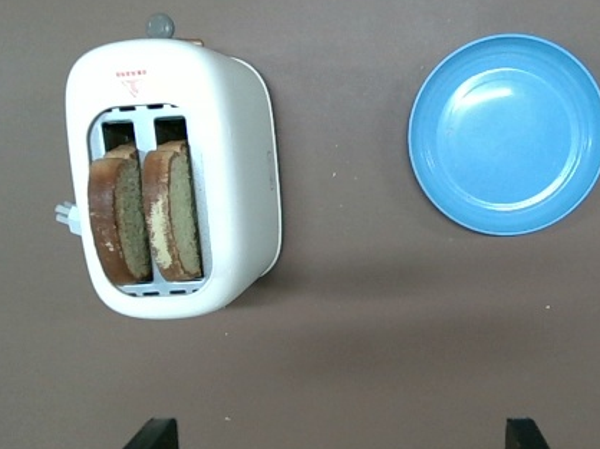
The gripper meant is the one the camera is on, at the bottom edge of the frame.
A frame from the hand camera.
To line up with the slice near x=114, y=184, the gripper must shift left.
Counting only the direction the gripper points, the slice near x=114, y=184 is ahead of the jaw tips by 23.1 cm.
